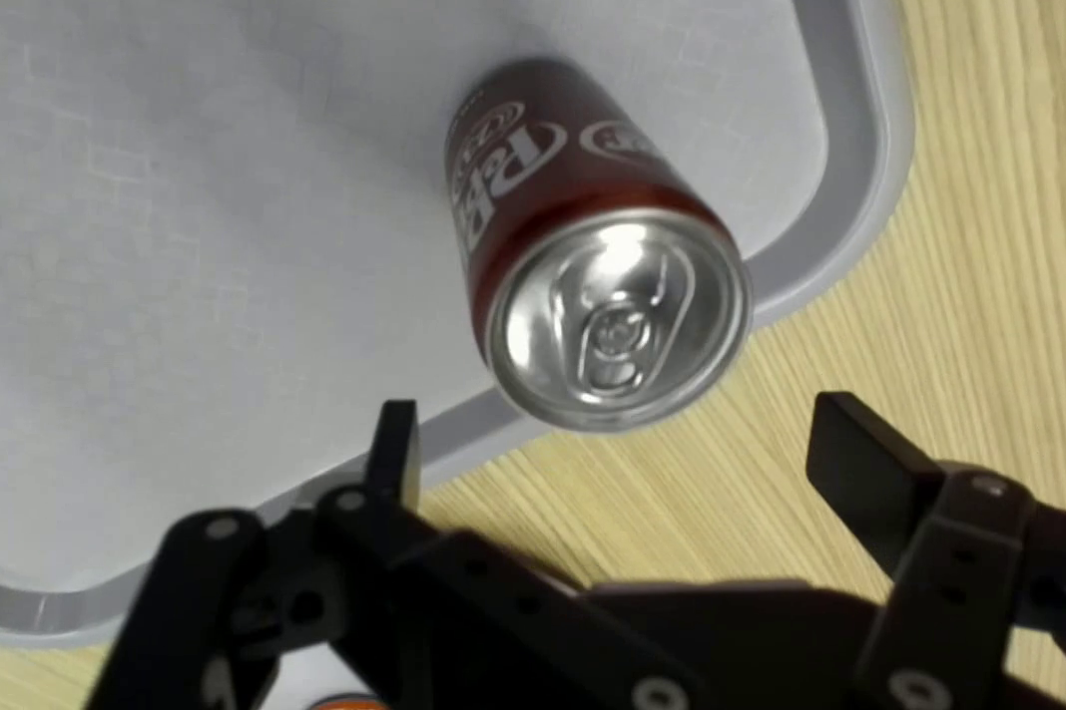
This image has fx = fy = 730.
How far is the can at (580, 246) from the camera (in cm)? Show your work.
Real size ≈ 5.2 cm
Edge pixels: (476, 339), (671, 167)
Size in the image = √((671 - 476)² + (339 - 167)²) = 260 px
Depth = focal length · real size / size in the image = 730 · 5.2 / 260 = 14.6 cm
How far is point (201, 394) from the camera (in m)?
0.271
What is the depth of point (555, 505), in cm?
33.0
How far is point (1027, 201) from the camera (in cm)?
26.5
